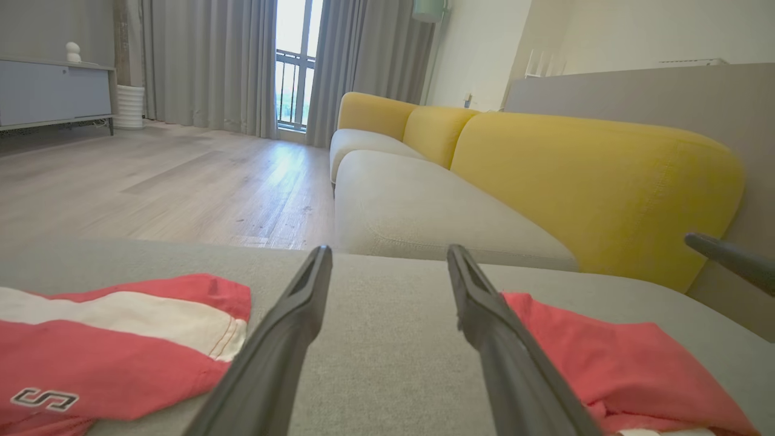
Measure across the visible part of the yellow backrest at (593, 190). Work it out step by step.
Actual size ≈ 40.8 cm
Opposite edges: (579, 264), (608, 121)
Size in the image = √((608 - 579)² + (264 - 121)²) = 146 px
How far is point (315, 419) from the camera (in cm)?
18.7
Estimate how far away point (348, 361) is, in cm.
23.4
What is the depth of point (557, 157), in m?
0.905
